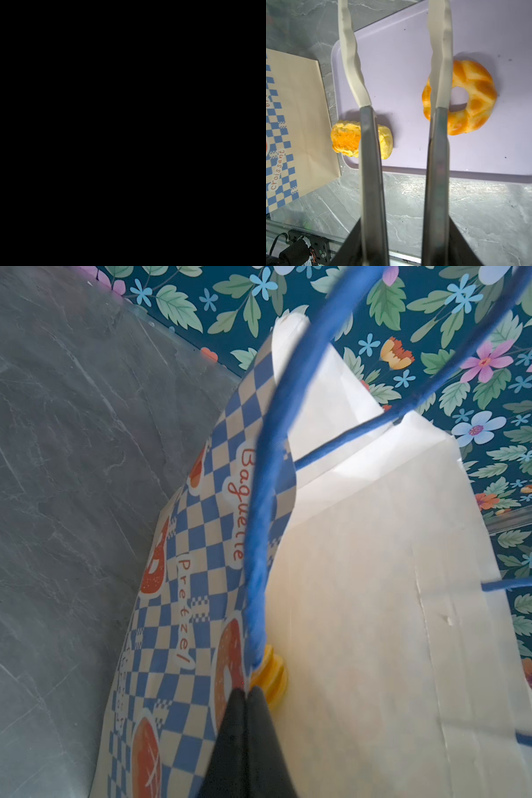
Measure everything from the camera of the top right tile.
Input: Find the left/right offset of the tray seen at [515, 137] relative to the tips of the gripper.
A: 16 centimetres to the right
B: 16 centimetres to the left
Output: A
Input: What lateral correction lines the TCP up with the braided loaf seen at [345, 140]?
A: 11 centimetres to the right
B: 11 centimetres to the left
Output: B
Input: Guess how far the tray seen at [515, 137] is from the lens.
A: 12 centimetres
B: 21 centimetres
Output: B
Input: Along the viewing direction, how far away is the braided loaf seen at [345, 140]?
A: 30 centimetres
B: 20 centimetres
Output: A
